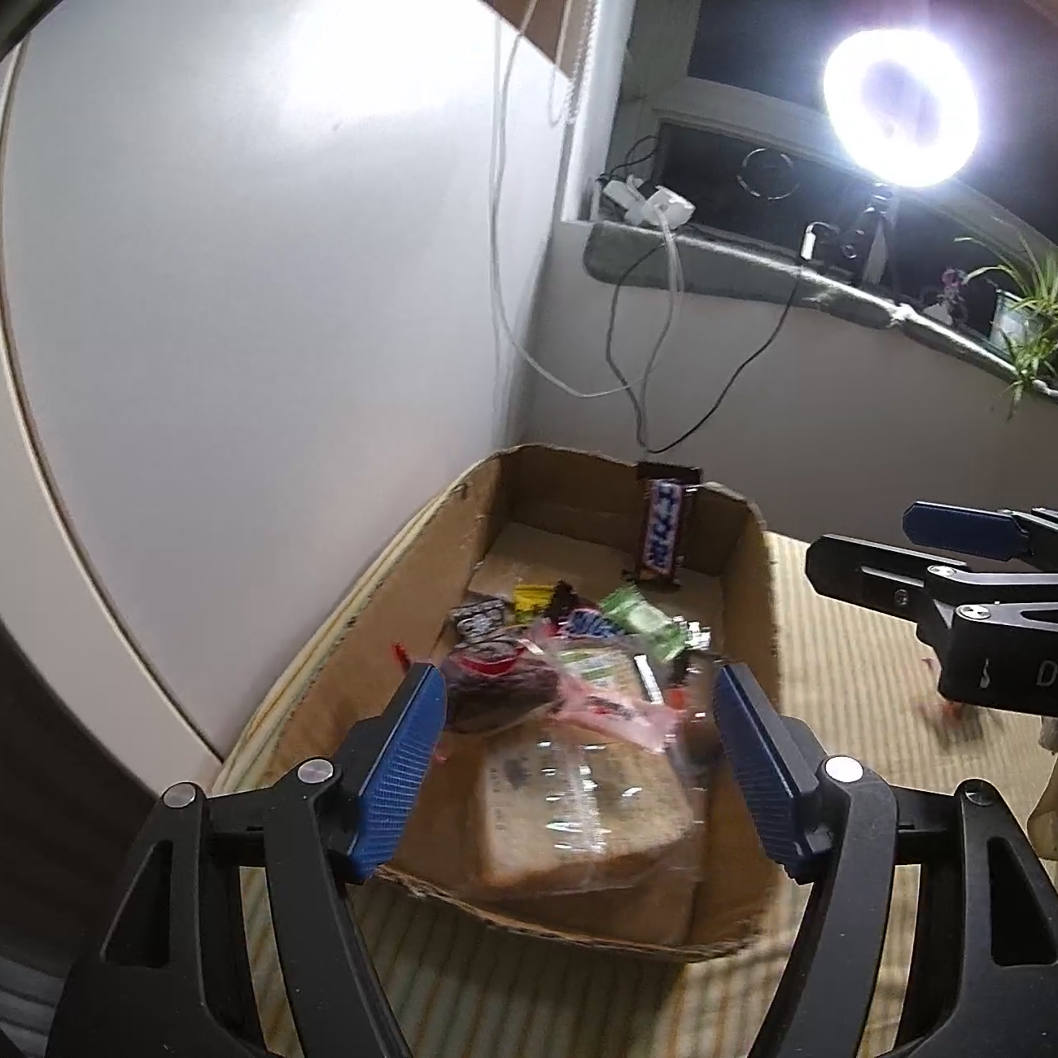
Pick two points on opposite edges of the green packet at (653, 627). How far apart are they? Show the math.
True span ~ 4.7 cm
Opposite edges: (612, 592), (681, 650)
Apparent span = sqrt((681 - 612)**2 + (650 - 592)**2) = 90 px
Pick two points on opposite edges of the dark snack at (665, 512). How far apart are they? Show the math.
True span ~ 7.0 cm
Opposite edges: (660, 581), (669, 465)
Apparent span = sqrt((669 - 660)**2 + (581 - 465)**2) = 116 px
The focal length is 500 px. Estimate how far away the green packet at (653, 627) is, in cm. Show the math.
Distance = focal length * true span / apparent span = 500 * 4.7 / 90 = 26.1 cm
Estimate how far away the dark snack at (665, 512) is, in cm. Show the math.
Distance = focal length * true span / apparent span = 500 * 7.0 / 116 = 30.2 cm
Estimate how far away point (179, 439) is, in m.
0.143
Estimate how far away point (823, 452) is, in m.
0.656
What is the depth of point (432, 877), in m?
0.157
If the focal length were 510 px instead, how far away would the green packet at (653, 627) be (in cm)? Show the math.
Distance = focal length * true span / apparent span = 510 * 4.7 / 90 = 26.6 cm
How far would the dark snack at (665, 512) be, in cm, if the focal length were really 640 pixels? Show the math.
Distance = focal length * true span / apparent span = 640 * 7.0 / 116 = 38.6 cm
